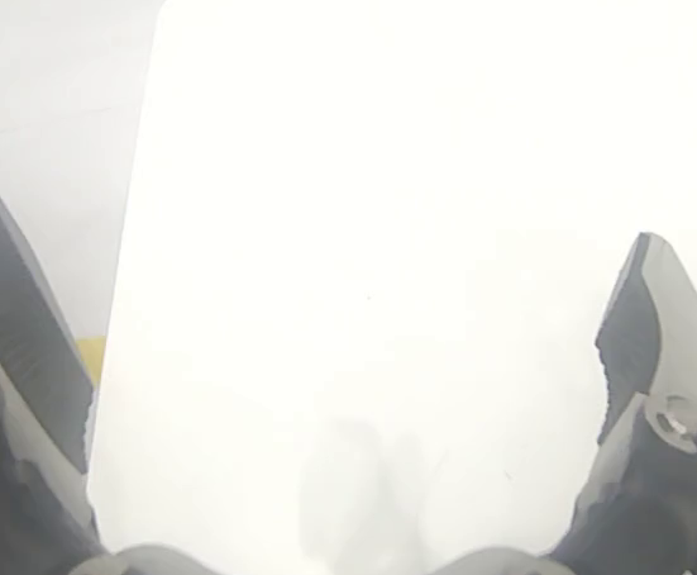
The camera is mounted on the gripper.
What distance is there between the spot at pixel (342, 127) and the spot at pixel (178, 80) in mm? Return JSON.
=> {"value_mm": 129}
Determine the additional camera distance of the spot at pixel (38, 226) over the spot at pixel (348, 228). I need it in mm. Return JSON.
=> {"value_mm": 1106}
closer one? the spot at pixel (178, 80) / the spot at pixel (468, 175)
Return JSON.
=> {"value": "spot at pixel (468, 175)"}
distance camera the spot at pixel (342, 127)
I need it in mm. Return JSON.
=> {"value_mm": 337}
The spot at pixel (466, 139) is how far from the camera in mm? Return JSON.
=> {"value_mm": 318}
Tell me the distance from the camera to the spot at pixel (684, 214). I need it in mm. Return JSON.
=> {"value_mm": 274}
